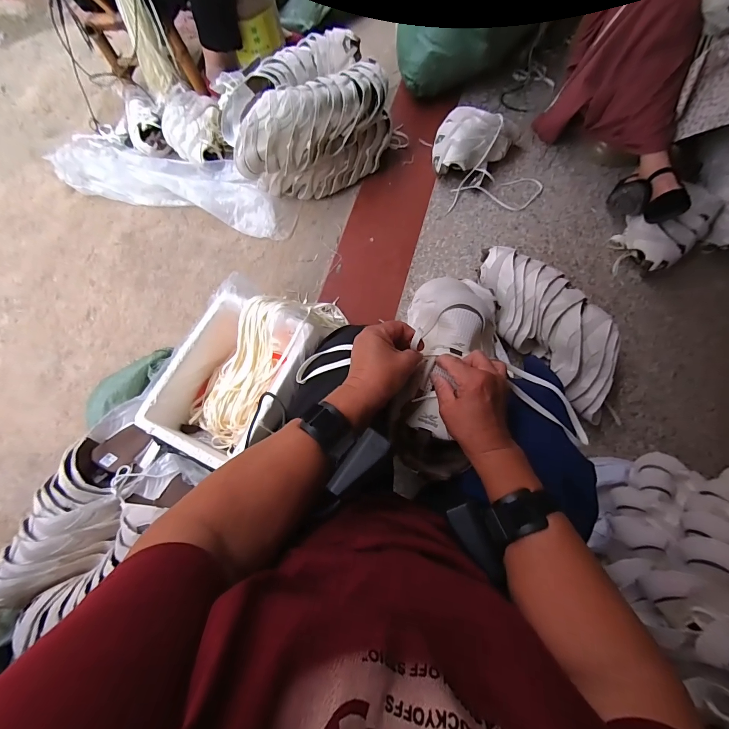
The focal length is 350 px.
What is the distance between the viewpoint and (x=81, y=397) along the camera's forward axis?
92.1 cm

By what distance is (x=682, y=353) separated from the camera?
92.7 centimetres

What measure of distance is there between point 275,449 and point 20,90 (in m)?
1.777

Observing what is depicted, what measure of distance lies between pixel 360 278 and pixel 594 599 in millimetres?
833

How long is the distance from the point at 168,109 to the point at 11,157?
1.873 ft

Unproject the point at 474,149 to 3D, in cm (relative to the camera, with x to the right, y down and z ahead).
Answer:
(31.0, -60.9, 98.2)

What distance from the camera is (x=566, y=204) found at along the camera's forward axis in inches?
41.97

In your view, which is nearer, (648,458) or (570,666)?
(570,666)

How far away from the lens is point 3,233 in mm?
1076

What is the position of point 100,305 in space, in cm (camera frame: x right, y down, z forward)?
(-76.4, -17.1, 100.4)

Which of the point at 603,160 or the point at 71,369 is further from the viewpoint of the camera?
the point at 603,160

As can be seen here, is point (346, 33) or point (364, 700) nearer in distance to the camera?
point (364, 700)

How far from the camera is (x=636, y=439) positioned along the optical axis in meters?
0.842

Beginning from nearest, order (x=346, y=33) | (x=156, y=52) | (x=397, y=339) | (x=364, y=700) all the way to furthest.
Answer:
(x=364, y=700) → (x=397, y=339) → (x=346, y=33) → (x=156, y=52)

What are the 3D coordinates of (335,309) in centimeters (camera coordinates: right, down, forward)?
(-7.7, -14.5, 91.8)

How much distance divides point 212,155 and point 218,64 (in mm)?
344

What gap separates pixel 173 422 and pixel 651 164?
1.337 m

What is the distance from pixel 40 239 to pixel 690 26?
1789mm

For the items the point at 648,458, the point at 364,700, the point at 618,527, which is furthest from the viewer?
the point at 648,458

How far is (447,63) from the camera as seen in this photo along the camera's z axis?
1036mm

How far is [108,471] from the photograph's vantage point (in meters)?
0.776

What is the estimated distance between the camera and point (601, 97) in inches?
35.90

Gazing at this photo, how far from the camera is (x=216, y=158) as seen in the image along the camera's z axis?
1.080 meters
